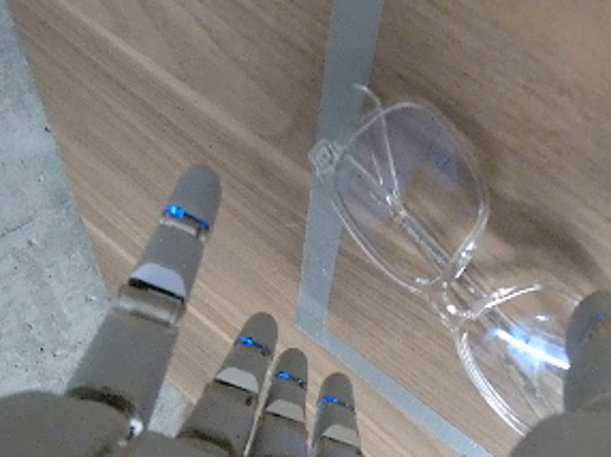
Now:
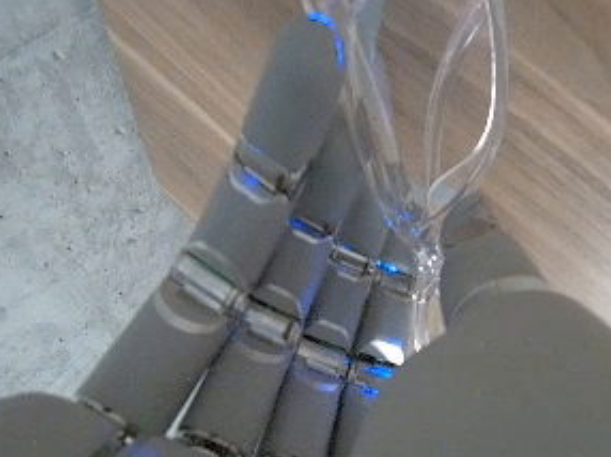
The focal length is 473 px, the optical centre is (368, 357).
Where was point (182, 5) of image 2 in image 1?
[156, 209]
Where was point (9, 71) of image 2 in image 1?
out of view
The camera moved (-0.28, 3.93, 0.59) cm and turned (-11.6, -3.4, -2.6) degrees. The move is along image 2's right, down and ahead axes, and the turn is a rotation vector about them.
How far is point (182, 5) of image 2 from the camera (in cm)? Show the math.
Match in image 1: (156, 209)
Lens distortion: small, but non-square pixels can throw off triangulation
Depth by eye: about 27.9 cm
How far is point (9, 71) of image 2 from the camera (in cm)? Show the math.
Match in image 1: out of view, so can't triangulate
Depth by eye: about 32.9 cm
